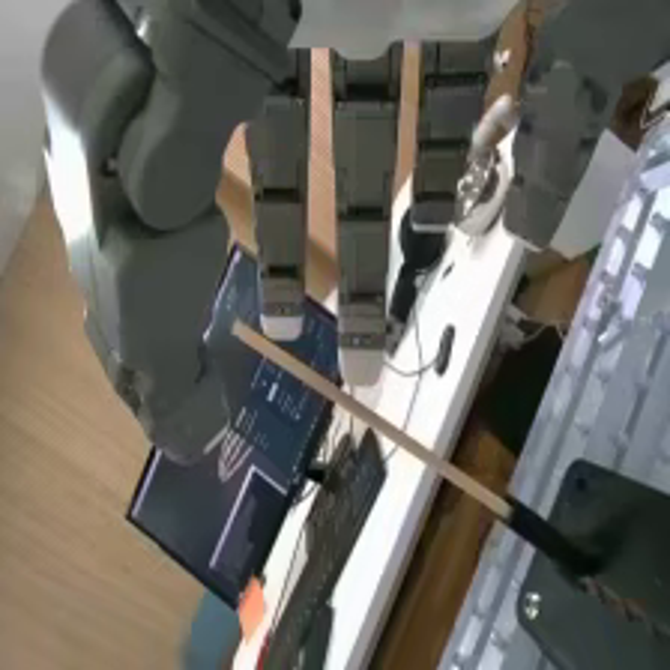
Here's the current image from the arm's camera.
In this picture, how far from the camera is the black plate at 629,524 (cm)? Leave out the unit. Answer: 17.0
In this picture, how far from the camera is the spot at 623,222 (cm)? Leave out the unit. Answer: 26.2
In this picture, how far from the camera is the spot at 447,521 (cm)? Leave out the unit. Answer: 183.0
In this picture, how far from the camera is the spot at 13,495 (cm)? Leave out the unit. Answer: 245.9
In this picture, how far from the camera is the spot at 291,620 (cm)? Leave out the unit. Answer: 77.4
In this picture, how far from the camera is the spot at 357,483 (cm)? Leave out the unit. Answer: 74.4
